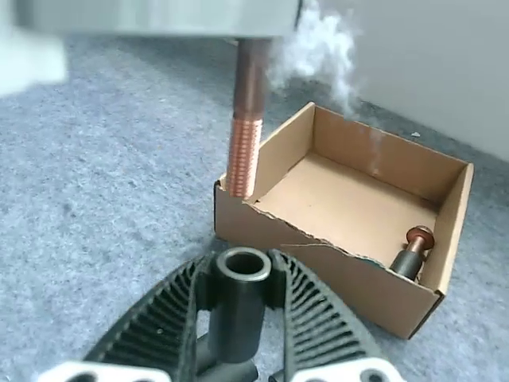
What's the actual width across the smooth black tubular sleeve at x=242, y=268? In centimeters, please. Return JSON.
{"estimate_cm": 1.6}
From the camera, how far is the smooth black tubular sleeve at x=242, y=268? In centimeters, please. Return JSON.
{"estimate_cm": 11.8}
What's the length of the vector from the copper bolt at x=253, y=51 to the cardboard box at x=343, y=187? In centimeters, please. Return JSON.
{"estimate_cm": 25.2}
I'd like the distance from the camera to the copper bolt at x=253, y=51. In centimeters, please. Return JSON.
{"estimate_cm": 9.6}
